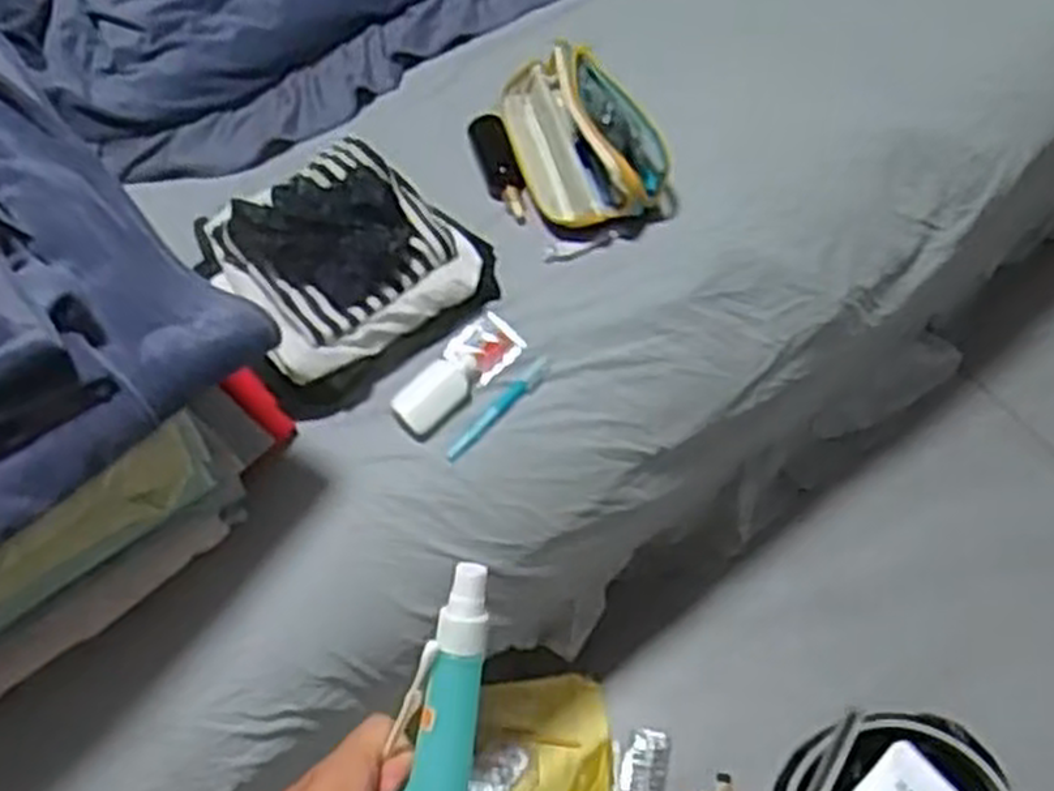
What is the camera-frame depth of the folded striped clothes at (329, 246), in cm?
103.8
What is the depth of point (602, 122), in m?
1.08
